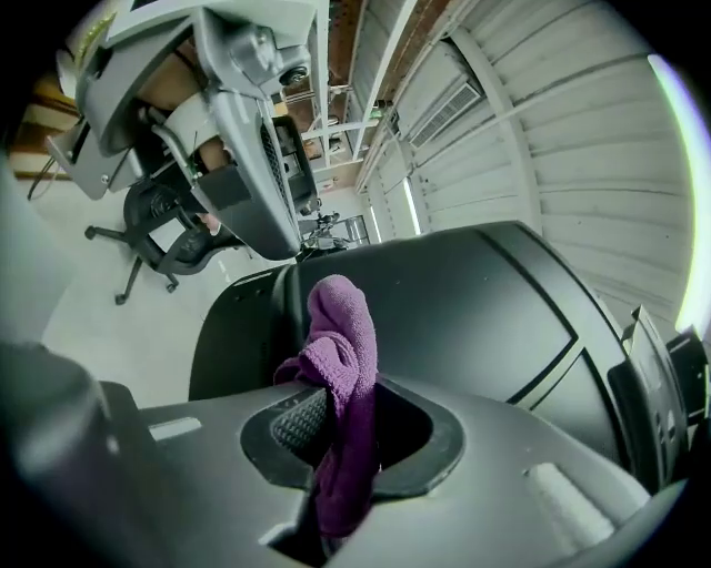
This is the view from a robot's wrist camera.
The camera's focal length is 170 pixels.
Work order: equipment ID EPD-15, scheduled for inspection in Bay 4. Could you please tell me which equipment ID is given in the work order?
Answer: The equipment ID given in the work order is EPD-15.
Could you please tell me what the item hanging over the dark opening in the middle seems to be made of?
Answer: Soft, fuzzy fabric
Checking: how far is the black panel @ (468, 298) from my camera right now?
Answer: 17.3 cm
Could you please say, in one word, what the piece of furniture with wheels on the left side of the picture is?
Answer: Chair
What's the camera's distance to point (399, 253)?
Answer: 23.6 cm
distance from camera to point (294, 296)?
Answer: 20.5 cm
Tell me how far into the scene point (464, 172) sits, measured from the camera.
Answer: 157.4 cm
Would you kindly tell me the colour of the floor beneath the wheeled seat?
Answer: White
